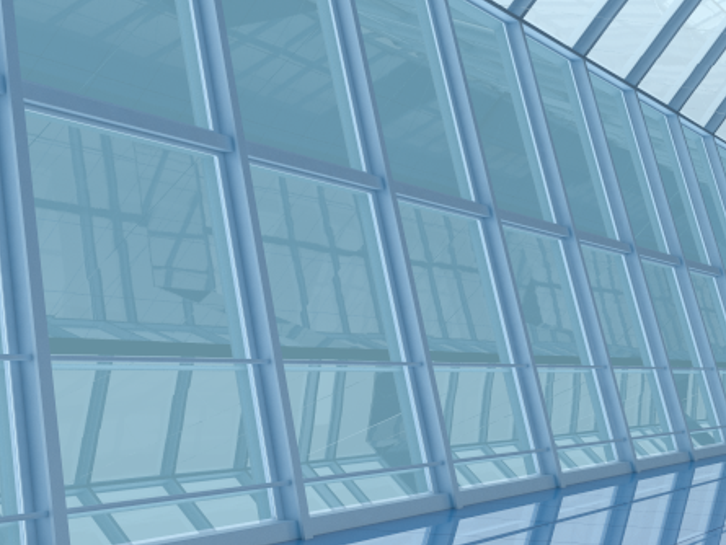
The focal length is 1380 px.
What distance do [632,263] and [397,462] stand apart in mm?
20070

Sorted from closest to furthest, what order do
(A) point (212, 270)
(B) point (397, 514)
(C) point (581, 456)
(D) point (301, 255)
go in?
(B) point (397, 514) → (C) point (581, 456) → (D) point (301, 255) → (A) point (212, 270)

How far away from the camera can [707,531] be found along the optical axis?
8837mm

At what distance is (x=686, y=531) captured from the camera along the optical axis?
884cm

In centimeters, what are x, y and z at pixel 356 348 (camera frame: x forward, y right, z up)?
(3702, -11, -178)

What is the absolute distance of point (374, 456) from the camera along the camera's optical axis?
36.1m

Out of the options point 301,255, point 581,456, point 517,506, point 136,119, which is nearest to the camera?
point 136,119

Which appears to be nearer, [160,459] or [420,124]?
[420,124]

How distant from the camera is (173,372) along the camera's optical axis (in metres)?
43.2

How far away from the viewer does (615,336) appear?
30968 millimetres

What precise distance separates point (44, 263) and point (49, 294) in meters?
1.07

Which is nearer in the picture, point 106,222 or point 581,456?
point 581,456

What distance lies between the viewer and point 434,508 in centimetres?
993

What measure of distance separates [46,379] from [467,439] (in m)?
26.8

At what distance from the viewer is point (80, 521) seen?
45.6 meters

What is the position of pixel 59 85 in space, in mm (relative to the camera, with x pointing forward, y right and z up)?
(48996, -10382, 6470)

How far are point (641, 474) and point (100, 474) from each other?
110ft

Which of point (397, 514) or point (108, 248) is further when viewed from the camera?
point (108, 248)

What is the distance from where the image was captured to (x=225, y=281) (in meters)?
42.0

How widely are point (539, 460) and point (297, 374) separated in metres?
27.2

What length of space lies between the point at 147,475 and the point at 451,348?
13.3 metres

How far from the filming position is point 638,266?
15809 millimetres

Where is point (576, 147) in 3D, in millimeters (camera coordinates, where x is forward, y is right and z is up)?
(34223, 5235, 2987)
